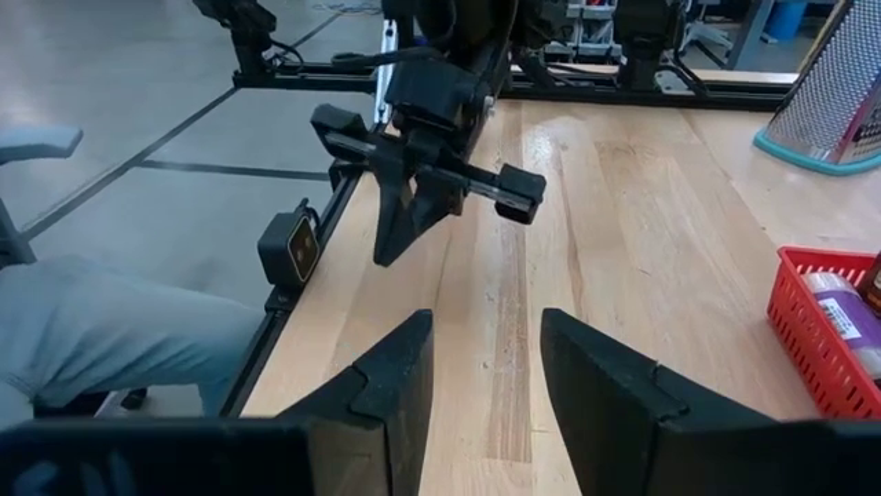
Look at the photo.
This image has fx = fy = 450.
If you faced the camera, which of your ears, left or right, would be nearer to the small bottle @ <870, 284>?
=> left
Which side of centre, left or right, is the only one the small bottle @ <870, 284> is absent from?
=> left
